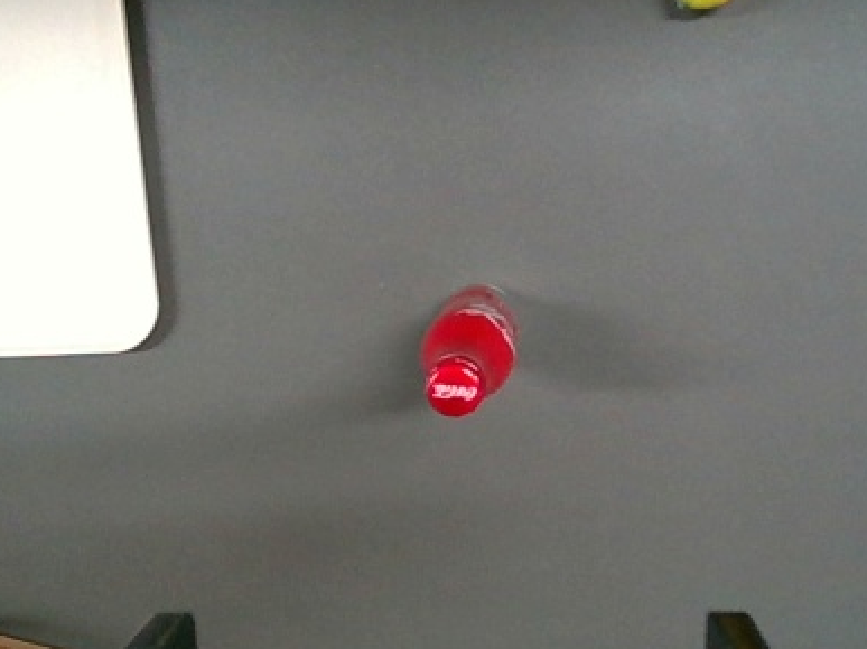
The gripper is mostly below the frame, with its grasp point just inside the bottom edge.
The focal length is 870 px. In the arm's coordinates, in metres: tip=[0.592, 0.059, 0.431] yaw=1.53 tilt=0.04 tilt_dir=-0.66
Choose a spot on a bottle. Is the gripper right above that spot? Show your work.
Bottle: pixel (469, 347)
Where the gripper would land: (496, 331)
Error right in the image ≈ -0.013 m
Error up in the image ≈ -0.003 m
Image right, in the arm's axes = (cos(yaw), sin(yaw)) = (cos(1.53), sin(1.53)) = (0.041, 0.999)
Image up, in the arm's axes = (-sin(yaw), cos(yaw)) = (-0.999, 0.041)
Move = error right × image right + error up × image up = -0.013 × (0.041, 0.999) + (-0.003) × (-0.999, 0.041) = (0.002, -0.013) m
Target = tip + move = (0.592, 0.059) + (0.002, -0.013) = (0.594, 0.046) m
Length of the move = √(0.002² + (-0.013)²) = 0.013 m
Lined up (within 0.02 m)? 0.013 < 0.02, so yes
